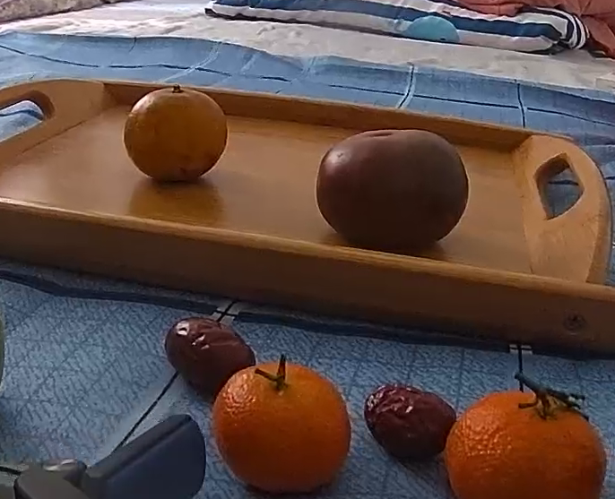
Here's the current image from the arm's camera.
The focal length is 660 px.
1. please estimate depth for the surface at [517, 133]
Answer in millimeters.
447 millimeters.
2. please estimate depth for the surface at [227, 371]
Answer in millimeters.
198 millimeters.
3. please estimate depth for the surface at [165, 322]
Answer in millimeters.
239 millimeters.
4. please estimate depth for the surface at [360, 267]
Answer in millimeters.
241 millimeters.
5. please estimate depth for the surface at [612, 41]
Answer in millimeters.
1282 millimeters.
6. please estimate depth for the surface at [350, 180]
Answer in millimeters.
282 millimeters.
